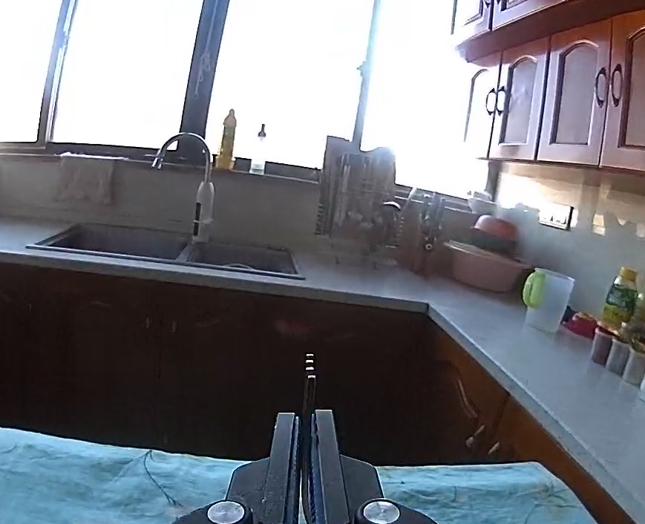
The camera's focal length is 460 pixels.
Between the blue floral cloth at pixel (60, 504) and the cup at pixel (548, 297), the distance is 48.0 inches.
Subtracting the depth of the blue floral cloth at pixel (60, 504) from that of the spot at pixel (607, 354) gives 22.9 inches.
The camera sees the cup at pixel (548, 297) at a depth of 46.1 inches.
